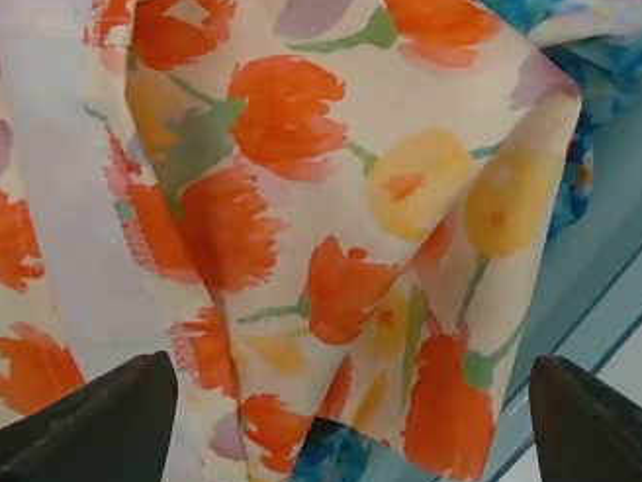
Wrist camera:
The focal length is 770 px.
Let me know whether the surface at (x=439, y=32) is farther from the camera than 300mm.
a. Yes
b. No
b.
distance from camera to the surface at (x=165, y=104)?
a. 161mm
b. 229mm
b.
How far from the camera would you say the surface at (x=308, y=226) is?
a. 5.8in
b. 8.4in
b.
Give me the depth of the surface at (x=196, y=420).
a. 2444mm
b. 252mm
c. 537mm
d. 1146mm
b.
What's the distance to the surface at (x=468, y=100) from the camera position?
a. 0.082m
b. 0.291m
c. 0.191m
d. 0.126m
c.
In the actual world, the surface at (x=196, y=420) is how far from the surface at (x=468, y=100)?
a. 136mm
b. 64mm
a.
